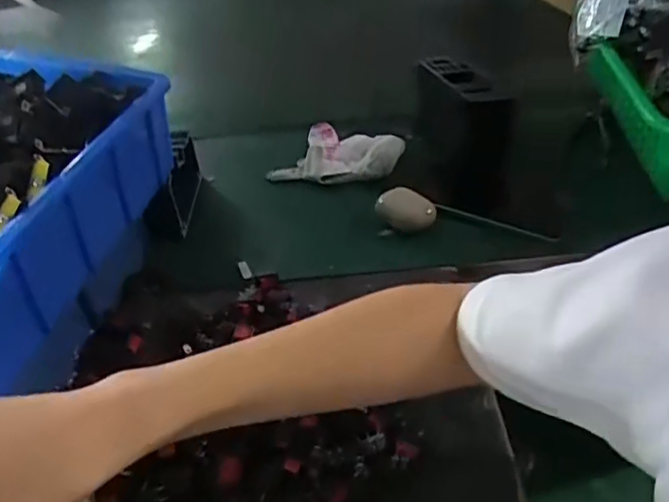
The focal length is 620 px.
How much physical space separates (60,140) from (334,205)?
283 mm

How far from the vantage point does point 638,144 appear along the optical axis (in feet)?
1.974

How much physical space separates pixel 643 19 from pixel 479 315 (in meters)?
0.431

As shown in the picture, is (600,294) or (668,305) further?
(600,294)

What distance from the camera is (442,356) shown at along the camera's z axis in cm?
35.5

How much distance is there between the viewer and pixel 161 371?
28.4 cm

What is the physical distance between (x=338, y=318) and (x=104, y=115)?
8.35 inches

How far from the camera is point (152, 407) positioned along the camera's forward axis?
27.1cm

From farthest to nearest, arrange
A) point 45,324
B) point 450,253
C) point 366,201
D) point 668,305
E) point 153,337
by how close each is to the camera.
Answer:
point 366,201 → point 450,253 → point 153,337 → point 45,324 → point 668,305

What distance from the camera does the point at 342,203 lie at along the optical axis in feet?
2.026

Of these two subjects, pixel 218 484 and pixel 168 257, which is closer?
pixel 218 484

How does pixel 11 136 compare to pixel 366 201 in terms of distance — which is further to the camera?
pixel 366 201

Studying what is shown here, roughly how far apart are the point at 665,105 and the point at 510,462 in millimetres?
388

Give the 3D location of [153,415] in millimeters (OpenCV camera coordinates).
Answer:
(-78, 71, 269)

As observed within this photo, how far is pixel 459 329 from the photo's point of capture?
0.348m

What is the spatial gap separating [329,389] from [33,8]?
117.5 centimetres

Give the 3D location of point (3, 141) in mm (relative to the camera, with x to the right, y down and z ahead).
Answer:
(-202, -67, 377)

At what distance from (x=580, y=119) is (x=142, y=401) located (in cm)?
58.8

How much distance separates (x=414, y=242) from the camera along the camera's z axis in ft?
1.874

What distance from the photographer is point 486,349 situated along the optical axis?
13.29 inches

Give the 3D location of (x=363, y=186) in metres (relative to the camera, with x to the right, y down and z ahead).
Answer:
(0.030, -0.068, 0.644)

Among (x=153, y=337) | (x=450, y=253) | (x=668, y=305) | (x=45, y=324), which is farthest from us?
(x=450, y=253)

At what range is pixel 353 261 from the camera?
21.95 inches
